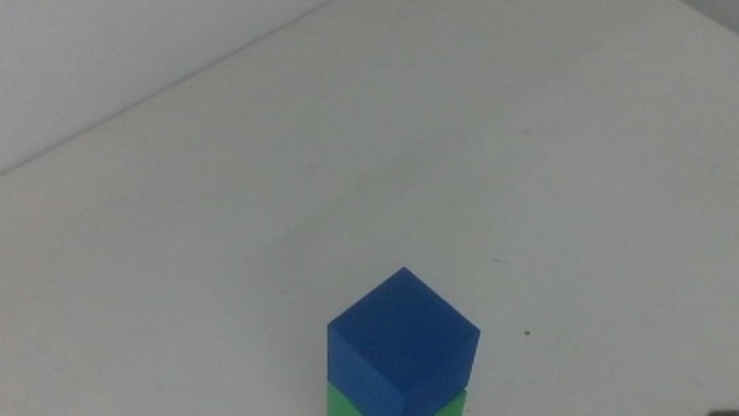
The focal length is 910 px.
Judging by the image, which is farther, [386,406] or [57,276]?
[57,276]

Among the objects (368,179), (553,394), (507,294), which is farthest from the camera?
(368,179)

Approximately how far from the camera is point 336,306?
603mm

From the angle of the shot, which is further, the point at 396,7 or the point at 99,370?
the point at 396,7

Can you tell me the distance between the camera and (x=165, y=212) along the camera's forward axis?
2.157 feet

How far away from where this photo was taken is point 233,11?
0.732 meters

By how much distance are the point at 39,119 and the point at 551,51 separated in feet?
1.358

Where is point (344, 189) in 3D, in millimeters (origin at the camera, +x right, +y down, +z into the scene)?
(-19, -13, 675)

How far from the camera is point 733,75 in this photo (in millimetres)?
760

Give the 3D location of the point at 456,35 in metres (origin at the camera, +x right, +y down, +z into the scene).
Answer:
(0.075, -0.149, 0.793)

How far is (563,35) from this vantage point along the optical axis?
0.796m

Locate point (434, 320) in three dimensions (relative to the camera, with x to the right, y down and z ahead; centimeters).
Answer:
(2.8, 4.9, 39.0)

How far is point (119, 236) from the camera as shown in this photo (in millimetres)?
641

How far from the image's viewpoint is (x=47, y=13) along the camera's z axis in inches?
24.06

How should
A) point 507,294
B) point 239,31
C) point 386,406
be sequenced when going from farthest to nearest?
point 239,31
point 507,294
point 386,406

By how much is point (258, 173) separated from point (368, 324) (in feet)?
1.032

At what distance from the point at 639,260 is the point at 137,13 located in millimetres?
396

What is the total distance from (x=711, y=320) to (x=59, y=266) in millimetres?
437

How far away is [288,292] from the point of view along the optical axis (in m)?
0.614

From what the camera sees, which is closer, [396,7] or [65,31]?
[65,31]

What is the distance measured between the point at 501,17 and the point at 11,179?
427mm

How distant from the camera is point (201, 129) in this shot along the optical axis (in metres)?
0.712

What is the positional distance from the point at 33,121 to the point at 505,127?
1.146ft
